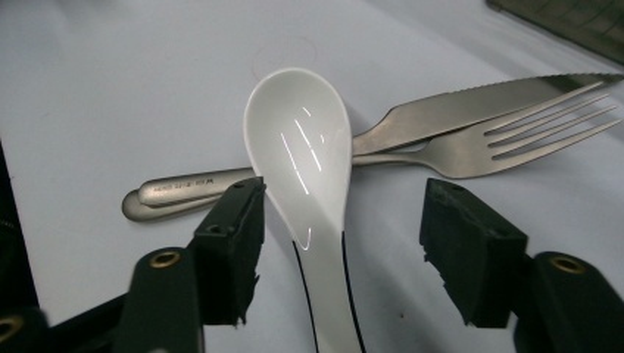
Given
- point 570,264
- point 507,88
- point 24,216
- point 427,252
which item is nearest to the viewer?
point 570,264

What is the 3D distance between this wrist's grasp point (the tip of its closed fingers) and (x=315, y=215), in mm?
23

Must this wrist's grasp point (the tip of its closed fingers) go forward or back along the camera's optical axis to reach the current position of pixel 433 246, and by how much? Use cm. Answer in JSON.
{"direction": "back", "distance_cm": 2.4}

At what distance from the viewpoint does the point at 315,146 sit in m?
0.105

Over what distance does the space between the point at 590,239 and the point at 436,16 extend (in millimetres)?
130

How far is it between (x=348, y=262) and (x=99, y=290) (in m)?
0.113

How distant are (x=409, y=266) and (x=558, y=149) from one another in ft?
0.246

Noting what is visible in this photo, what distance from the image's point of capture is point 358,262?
0.405 ft

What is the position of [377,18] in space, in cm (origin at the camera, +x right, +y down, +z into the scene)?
(3.8, -9.1, 18.4)

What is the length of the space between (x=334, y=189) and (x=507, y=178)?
0.072 m

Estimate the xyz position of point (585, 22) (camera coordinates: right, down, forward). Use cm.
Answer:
(11.9, -6.7, 13.9)

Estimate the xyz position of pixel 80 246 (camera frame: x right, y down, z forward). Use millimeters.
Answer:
(-114, 34, 156)

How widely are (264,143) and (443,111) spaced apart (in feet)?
0.276

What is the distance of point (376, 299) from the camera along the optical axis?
116mm

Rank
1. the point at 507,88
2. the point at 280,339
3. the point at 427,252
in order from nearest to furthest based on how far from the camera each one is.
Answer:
the point at 427,252 → the point at 280,339 → the point at 507,88

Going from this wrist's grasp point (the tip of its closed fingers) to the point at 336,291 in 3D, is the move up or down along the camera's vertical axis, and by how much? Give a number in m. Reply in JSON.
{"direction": "down", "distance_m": 0.037}

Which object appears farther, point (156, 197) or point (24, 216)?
point (24, 216)

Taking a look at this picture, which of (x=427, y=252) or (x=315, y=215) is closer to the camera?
(x=427, y=252)

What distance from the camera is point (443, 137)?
0.139 metres

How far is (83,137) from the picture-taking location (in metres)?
0.194

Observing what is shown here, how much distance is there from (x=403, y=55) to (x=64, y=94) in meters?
0.225

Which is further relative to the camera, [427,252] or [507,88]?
[507,88]

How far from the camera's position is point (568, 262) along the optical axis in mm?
63

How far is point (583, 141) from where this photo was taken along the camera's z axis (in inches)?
4.94

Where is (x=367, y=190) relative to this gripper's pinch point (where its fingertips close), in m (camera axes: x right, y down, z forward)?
(0.015, -0.001, 0.024)

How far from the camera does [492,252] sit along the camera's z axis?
6.5 cm

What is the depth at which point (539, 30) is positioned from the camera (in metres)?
0.155
